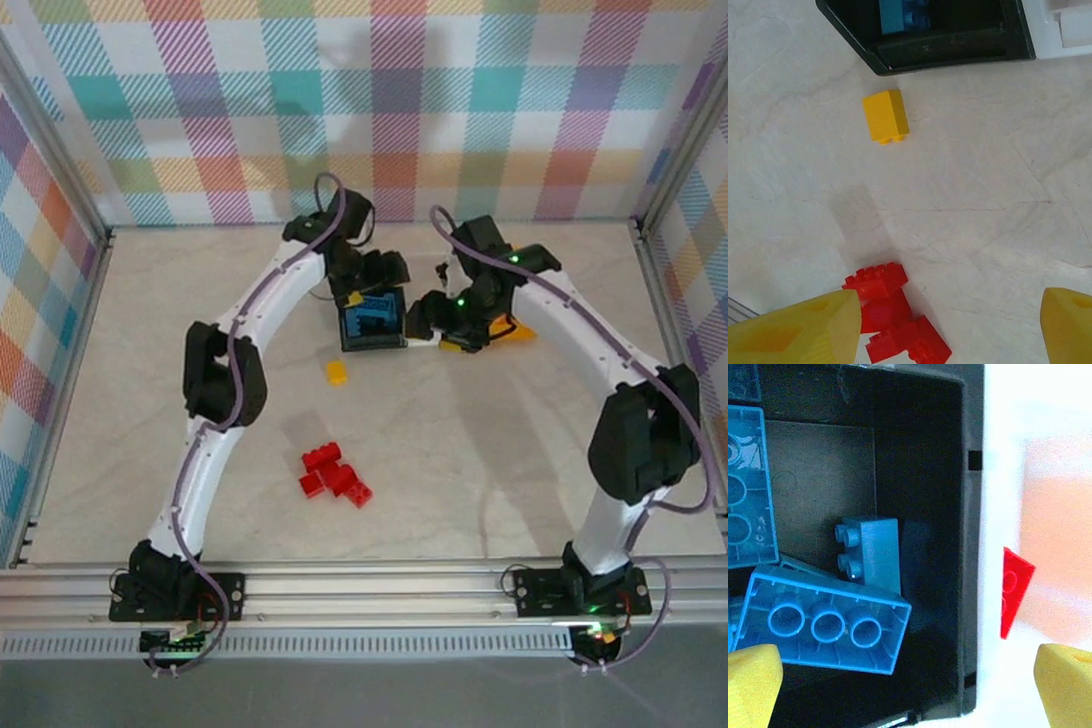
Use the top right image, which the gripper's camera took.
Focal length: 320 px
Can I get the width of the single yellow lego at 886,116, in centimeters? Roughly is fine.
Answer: About 3 cm
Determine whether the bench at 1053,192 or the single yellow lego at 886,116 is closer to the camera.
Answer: The bench
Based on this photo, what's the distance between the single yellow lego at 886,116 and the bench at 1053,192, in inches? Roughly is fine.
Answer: About 6 in
